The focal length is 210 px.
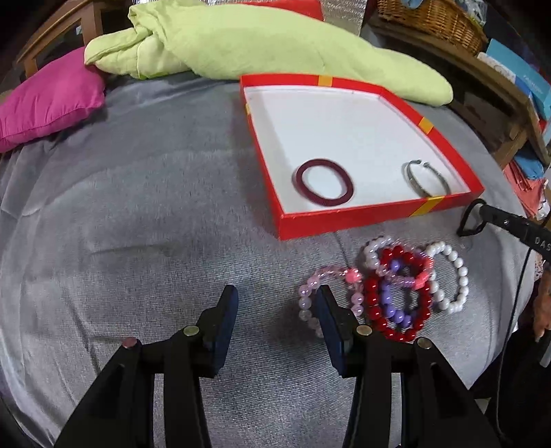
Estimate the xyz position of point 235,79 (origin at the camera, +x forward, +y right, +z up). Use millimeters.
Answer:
(304, -73, 288)

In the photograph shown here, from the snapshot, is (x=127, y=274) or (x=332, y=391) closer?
(x=332, y=391)

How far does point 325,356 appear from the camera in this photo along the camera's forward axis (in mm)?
112

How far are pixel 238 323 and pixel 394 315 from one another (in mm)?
103

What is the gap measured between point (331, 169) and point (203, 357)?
17.3 centimetres

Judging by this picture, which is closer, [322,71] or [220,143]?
[220,143]

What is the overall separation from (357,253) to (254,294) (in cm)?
7.9

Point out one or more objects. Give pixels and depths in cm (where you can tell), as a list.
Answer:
- grey bed [138, 223]: 14.9 cm
- beaded bracelets [395, 292]

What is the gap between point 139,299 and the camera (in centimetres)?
12.0

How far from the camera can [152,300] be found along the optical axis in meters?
0.120

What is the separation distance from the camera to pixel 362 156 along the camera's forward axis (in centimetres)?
19.4

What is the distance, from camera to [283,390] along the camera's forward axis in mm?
102

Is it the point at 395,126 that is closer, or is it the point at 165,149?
the point at 165,149

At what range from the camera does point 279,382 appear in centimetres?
10.4

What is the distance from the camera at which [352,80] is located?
0.273 meters

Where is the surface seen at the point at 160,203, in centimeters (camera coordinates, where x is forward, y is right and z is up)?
(16.0, -9.8, 2.8)

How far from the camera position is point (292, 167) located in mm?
180

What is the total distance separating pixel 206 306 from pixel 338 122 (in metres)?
0.245
